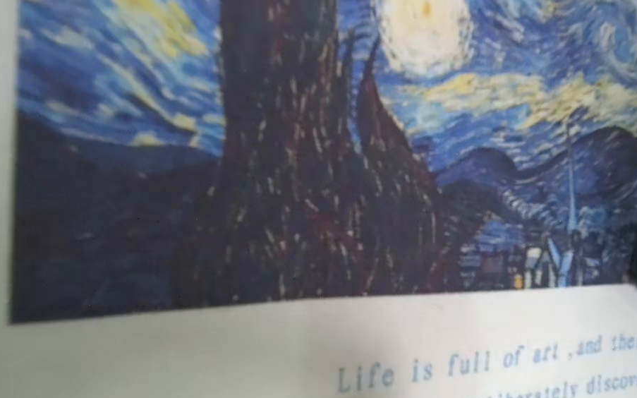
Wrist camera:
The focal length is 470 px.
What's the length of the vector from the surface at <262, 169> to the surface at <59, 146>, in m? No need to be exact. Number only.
0.03
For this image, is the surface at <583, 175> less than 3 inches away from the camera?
no
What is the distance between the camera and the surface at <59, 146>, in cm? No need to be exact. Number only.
8
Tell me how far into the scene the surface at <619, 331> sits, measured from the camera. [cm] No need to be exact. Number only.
14
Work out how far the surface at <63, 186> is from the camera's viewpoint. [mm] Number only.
78
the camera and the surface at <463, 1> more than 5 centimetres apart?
yes
